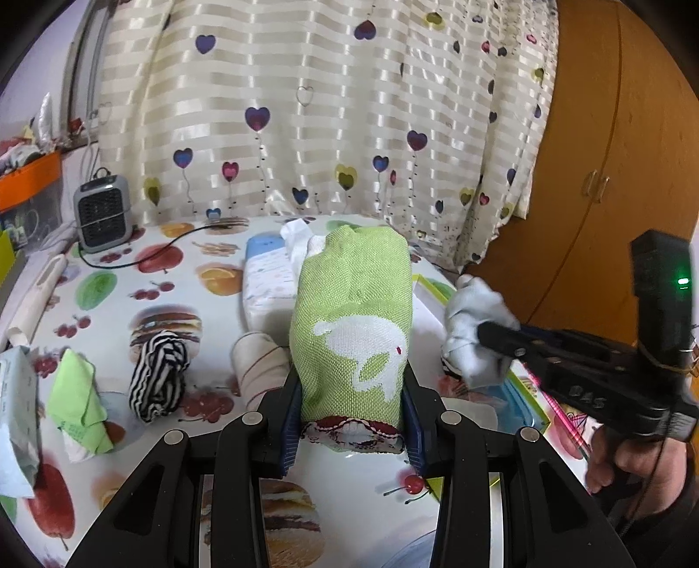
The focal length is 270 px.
A gripper closing on the green cloth seen at x=353, y=314 needs an opening of about 2 inches.
